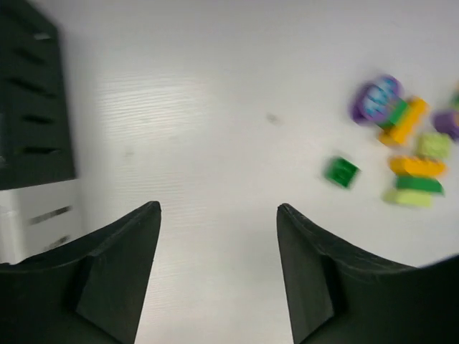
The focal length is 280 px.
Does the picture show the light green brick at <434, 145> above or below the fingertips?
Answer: Above
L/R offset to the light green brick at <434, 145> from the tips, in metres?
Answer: Right: 0.283 meters
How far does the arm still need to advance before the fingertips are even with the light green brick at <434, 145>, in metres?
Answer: About 0.188 meters
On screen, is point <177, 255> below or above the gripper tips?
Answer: Below
